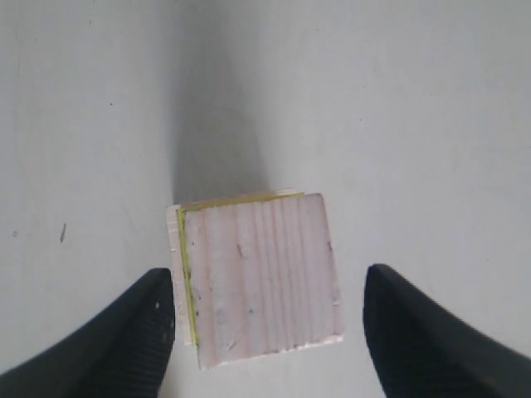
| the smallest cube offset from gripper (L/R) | Left by 0.4 cm |
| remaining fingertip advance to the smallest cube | 1.2 cm |
